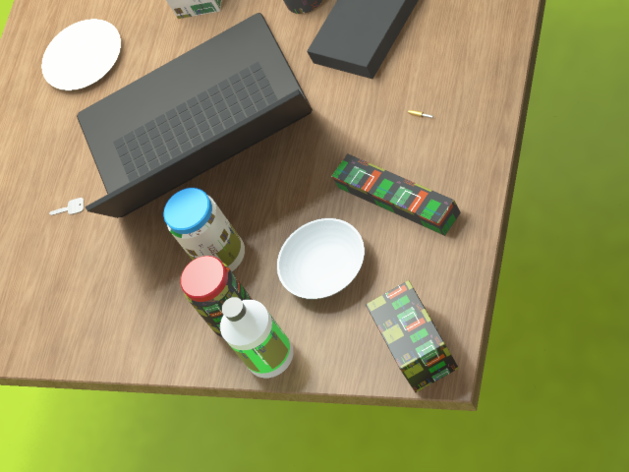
What distance separates the box near (x=412, y=336) from the camera?
Options: 2.2 m | 1.2 m
-> 2.2 m
Estimate the true distance between the bottle near (x=256, y=337) and the box near (x=412, y=336).
Options: 0.8 m | 0.2 m | 1.7 m | 0.4 m
-> 0.2 m
I'm checking: the laptop near (x=191, y=115) further than 4 m from the camera?
Options: No | Yes
-> No
The bowl near (x=320, y=259) is how far from the camera?
Options: 2.4 m | 1.1 m
-> 2.4 m
Please give distance of the bowl near (x=320, y=259) from the laptop near (x=191, y=115).
Options: 0.1 m | 0.6 m | 0.2 m | 0.4 m
-> 0.4 m
I need to know: is the spot at pixel (x=237, y=318) nearer the camera than the spot at pixel (x=82, y=426) is?
Options: No | Yes
-> Yes
How far off is the bottle near (x=256, y=337) from whoever took this picture?
Options: 1.0 m | 4.7 m | 2.2 m
-> 2.2 m
Measure the straight-line distance from the spot at pixel (x=483, y=411) to the spot at pixel (x=169, y=95).
Options: 1.7 m | 0.8 m | 3.6 m
-> 0.8 m
